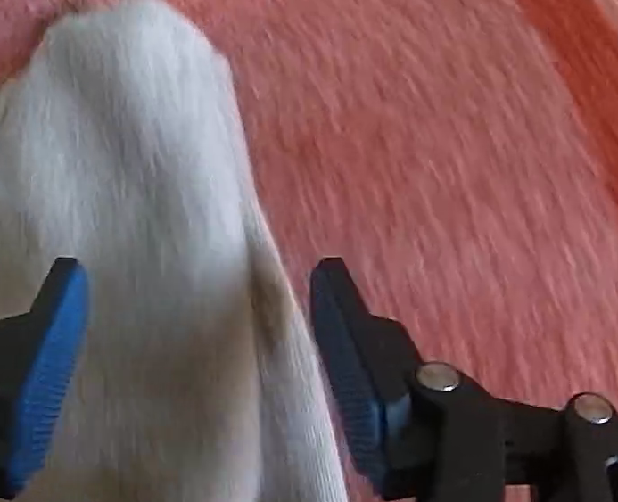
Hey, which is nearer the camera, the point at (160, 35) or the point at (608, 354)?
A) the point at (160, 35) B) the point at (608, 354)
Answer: B
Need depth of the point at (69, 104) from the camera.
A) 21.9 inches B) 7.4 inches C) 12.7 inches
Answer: B
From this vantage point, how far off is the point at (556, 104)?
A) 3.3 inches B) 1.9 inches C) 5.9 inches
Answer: C
